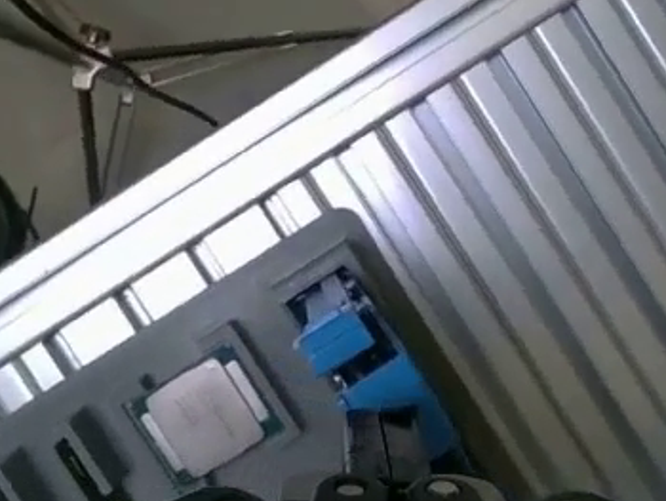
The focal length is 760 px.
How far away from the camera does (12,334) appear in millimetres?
342

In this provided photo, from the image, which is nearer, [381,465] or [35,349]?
[381,465]

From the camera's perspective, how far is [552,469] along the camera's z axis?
34.9 centimetres

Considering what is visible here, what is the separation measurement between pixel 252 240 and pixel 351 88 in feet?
0.272

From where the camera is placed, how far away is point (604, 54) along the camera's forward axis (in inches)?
13.59

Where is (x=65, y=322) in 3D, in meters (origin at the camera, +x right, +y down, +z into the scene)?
(-0.123, 0.033, 0.345)

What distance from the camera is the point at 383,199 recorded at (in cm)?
34.5

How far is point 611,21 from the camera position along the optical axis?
0.344 metres

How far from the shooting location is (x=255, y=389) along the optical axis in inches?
12.93

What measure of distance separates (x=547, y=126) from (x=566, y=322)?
0.090 m

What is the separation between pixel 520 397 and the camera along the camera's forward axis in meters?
0.347

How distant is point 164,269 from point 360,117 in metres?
0.114

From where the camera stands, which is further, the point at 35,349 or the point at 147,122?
the point at 147,122

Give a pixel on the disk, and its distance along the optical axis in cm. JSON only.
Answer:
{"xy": [364, 351], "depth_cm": 20.2}

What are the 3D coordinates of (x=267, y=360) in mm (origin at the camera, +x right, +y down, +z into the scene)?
(-29, 48, 330)

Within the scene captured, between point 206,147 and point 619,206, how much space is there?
0.622ft

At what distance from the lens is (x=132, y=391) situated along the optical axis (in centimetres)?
33.6

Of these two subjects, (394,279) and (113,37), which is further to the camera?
(113,37)
